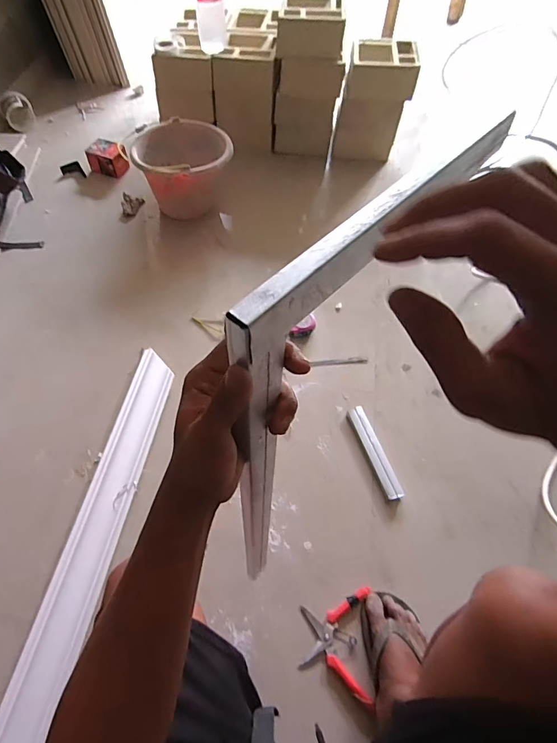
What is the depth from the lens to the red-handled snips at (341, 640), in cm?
71.4
